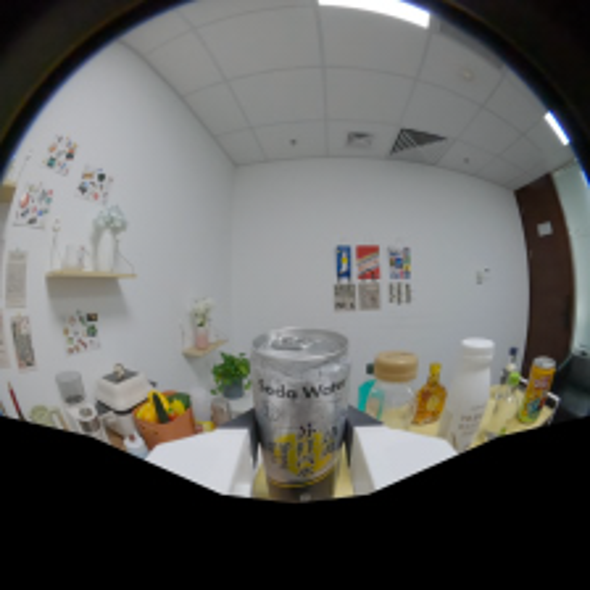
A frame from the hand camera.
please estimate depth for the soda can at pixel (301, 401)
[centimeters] 8.7 cm.
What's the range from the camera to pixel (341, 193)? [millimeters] 1935 mm.
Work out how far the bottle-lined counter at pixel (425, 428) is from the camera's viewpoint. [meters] 0.251 m.
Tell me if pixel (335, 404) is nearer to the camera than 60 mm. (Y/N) N.
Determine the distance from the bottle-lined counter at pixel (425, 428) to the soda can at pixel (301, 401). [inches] 11.3 in.
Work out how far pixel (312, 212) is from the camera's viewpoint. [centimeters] 196.9 cm.
